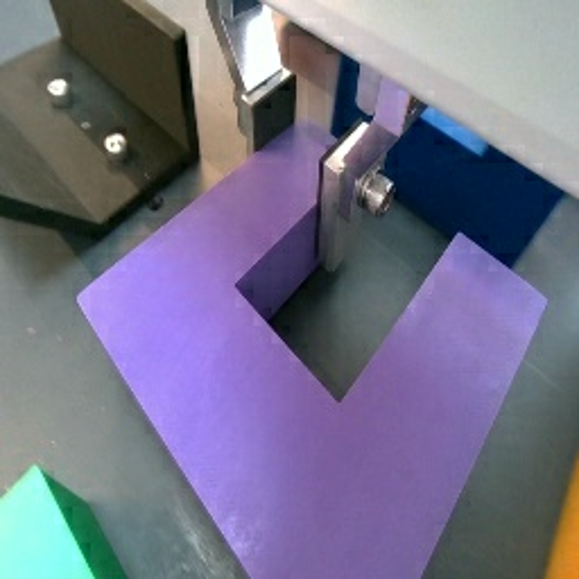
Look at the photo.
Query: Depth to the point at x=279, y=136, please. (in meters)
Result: 0.153 meters
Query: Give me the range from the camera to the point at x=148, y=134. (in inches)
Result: 7.0 inches
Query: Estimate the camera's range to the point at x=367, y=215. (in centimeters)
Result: 17.0 centimeters
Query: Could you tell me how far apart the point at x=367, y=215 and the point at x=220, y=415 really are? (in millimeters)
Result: 108 millimeters
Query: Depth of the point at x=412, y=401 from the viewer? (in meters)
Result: 0.099 meters
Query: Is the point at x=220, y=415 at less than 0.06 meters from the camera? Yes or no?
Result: No
